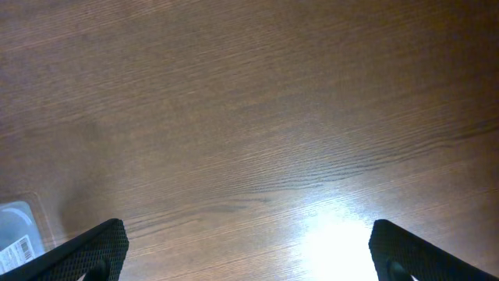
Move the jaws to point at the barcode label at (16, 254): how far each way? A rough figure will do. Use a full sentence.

Pointing the fingers straight at the barcode label at (16, 254) calls for a shift of 11 inches to the left and 7 inches down.

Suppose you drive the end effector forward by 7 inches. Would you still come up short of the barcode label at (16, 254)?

no

